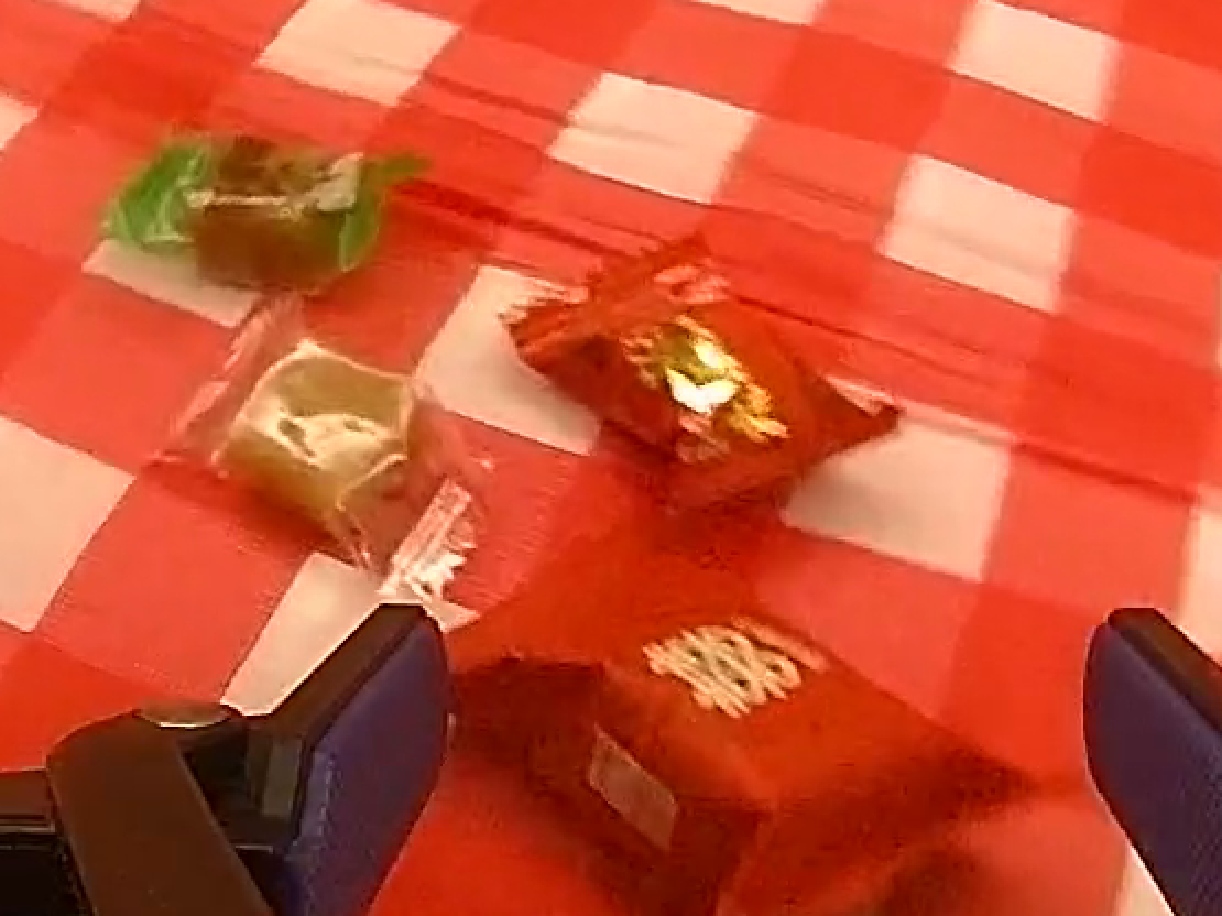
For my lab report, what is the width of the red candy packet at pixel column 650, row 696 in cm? 3.1
